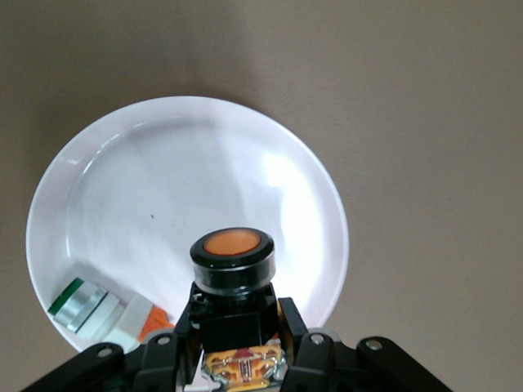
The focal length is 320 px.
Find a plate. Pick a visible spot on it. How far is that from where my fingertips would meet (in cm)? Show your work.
Where the fingertips would meet: at (242, 312), depth: about 16.4 cm
Plate: at (169, 171), depth: about 18.5 cm
Forward = object depth - fingertip depth = 18.5 - 16.4 = 2.1 cm
Right of the fingertips: about -4.4 cm
Down from the fingertips: about -7.5 cm
Distance = sqrt(forward^2 + right^2 + down^2) = sqrt(2.1^2 + (-4.4)^2 + (-7.5)^2) = 8.9 cm
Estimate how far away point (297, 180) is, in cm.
19.1
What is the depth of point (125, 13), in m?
0.168
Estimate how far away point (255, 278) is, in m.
0.121
